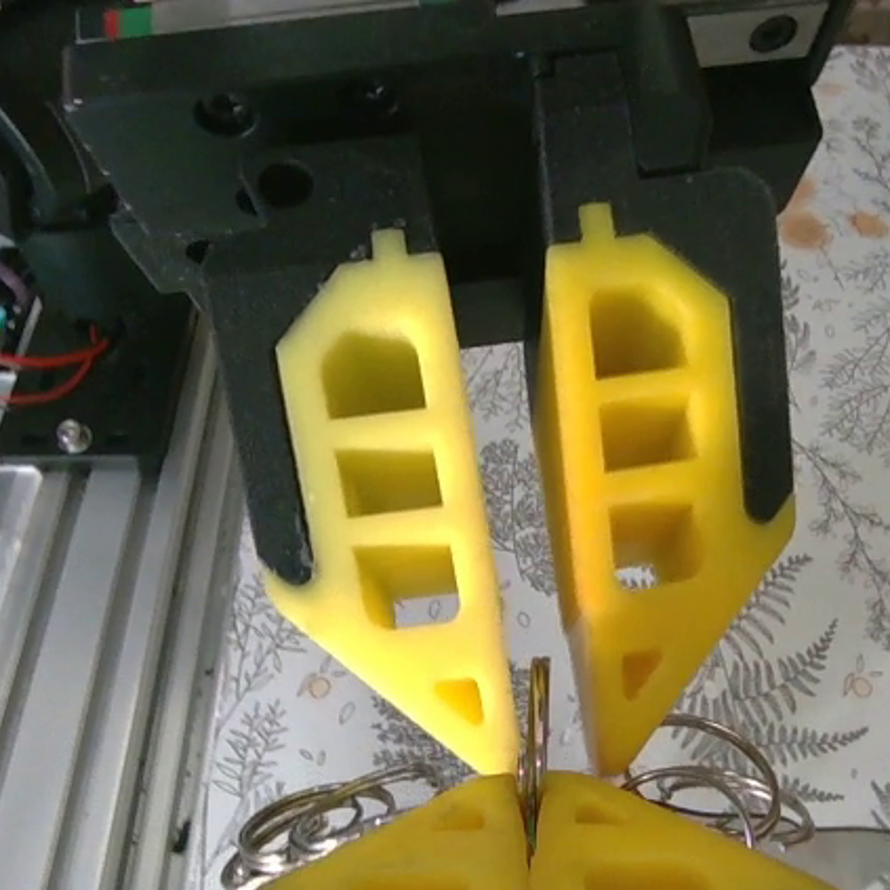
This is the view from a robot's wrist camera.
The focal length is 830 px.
Determine the vertical component, in the gripper camera image, of the silver key blade @ (x=859, y=857)'s offset from the gripper's pointing line. I need it in cm. Leave out the unit. Use signs: + is up.
Answer:
-15.4
fingertips to the silver key blade @ (x=859, y=857), forward component along the gripper's pointing direction only? I need it in cm. Leave out the unit.
Answer:
13.0
Does the silver key blade @ (x=859, y=857) lie on the left-hand or right-hand side of the gripper?
Answer:
right
